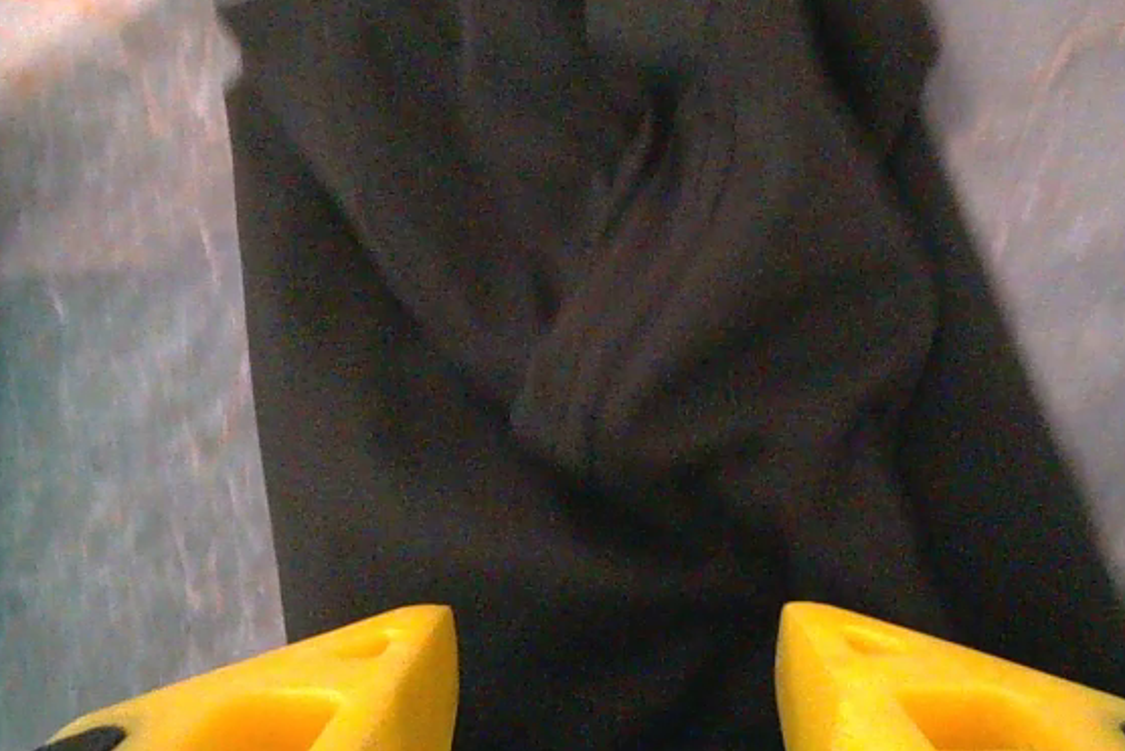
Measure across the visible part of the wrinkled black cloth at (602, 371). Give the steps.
Physical size: about 13.6 cm
Endpoints: (268, 487), (970, 245)
Size in the image = sqrt((970 - 268)^2 + (487 - 245)^2) = 743 px
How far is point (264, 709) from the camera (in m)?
0.07
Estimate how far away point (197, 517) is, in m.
0.24
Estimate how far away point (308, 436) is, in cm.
15.2
